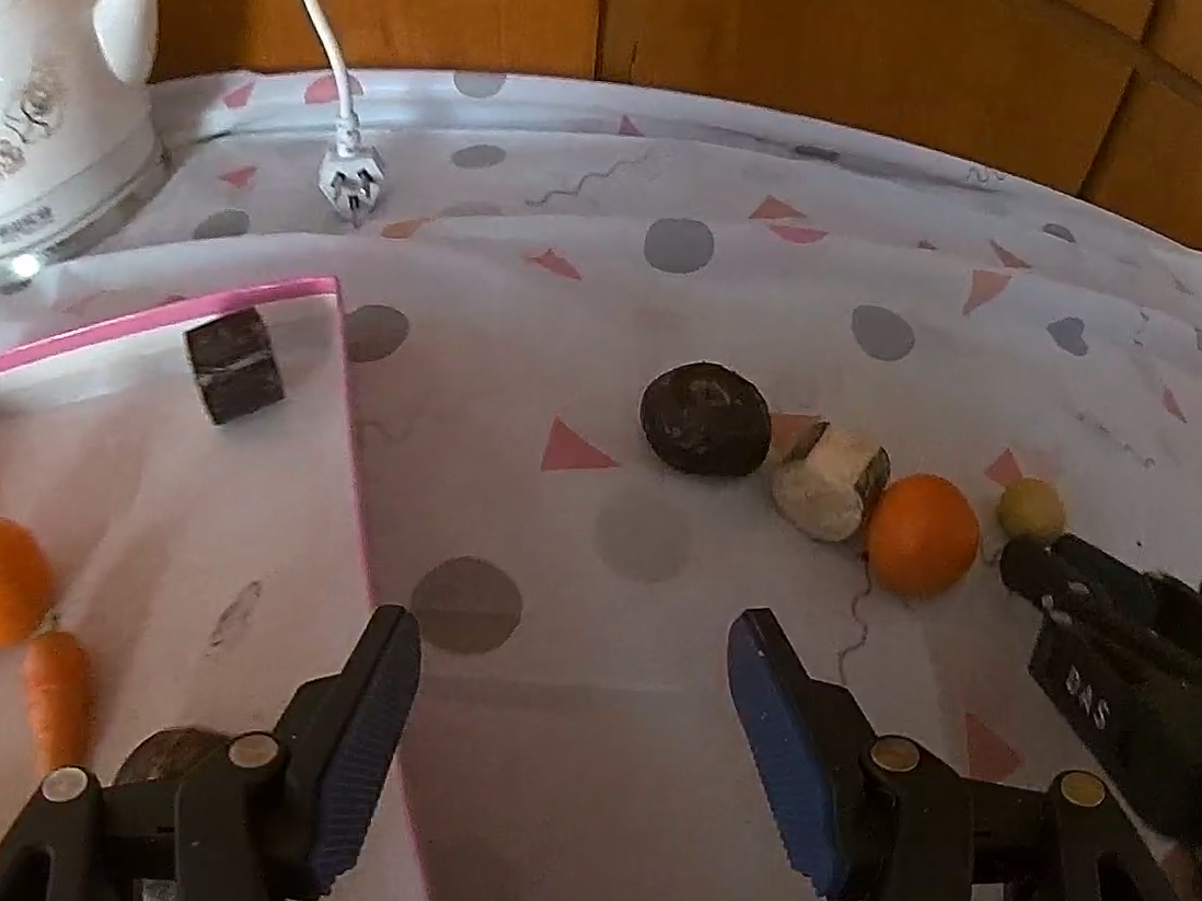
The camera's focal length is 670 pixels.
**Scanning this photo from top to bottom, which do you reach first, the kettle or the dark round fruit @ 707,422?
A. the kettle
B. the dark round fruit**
A

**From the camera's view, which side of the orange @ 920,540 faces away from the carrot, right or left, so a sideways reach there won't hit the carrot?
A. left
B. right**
B

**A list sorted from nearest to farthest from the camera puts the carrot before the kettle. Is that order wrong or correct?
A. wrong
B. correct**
B

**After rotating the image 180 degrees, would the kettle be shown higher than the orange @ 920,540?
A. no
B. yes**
A

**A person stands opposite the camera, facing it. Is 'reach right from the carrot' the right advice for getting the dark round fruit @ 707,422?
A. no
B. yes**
A

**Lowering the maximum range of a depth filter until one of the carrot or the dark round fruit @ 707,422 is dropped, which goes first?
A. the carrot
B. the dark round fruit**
B

